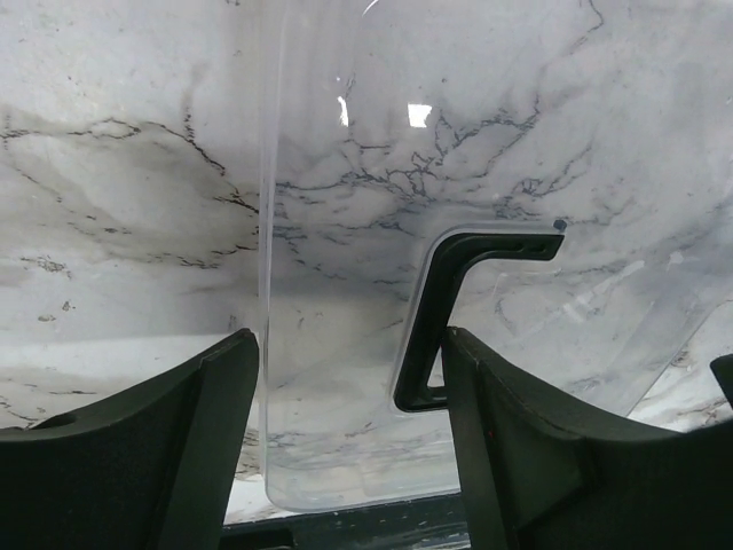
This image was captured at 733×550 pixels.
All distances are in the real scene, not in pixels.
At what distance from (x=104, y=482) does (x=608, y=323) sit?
0.646 feet

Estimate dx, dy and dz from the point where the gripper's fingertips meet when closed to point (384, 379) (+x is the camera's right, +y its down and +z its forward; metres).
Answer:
(0.013, 0.023, 0.038)

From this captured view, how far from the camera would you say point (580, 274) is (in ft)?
0.570

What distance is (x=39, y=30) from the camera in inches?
3.64

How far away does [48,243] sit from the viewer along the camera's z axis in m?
0.120

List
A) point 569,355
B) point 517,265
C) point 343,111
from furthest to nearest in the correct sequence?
point 569,355, point 517,265, point 343,111

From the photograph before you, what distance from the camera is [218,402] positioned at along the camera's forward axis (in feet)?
0.354

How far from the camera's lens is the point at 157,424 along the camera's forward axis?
0.078 meters

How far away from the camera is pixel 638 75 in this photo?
0.419 ft

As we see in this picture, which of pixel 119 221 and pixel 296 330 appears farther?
pixel 296 330

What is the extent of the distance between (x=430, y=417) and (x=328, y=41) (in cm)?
16.7

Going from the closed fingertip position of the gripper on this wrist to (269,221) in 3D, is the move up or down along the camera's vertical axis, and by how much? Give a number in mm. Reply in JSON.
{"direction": "up", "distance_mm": 36}

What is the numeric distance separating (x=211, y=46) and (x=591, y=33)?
9.7cm

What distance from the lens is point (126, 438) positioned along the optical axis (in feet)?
0.222

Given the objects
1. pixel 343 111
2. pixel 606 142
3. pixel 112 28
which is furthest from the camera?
pixel 606 142

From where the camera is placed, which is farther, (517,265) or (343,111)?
(517,265)

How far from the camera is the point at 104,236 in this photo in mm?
123

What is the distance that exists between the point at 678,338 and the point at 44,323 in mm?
265

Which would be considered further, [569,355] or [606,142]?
[569,355]

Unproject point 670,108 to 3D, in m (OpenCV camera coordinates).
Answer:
(0.092, -0.053, 0.137)

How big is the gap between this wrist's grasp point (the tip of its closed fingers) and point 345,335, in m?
0.018

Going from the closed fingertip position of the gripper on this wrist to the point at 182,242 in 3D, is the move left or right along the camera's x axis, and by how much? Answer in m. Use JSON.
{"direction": "left", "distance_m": 0.047}

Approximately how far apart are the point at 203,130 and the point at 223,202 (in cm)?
2.0

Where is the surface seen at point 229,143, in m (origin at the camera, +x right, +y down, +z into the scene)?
(-0.036, -0.035, 0.115)

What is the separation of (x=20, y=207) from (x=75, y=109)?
0.032 meters

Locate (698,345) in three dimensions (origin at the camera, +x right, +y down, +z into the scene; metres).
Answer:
(0.167, 0.033, 0.226)

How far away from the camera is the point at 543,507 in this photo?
6.6cm
